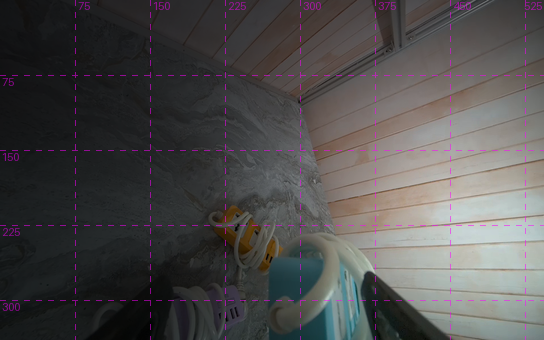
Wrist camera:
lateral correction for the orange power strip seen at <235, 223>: left
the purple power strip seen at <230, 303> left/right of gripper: left
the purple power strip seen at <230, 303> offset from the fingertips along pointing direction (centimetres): 11
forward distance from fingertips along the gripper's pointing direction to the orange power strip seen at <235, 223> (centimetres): 21
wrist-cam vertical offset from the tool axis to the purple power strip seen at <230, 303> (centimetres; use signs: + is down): 21
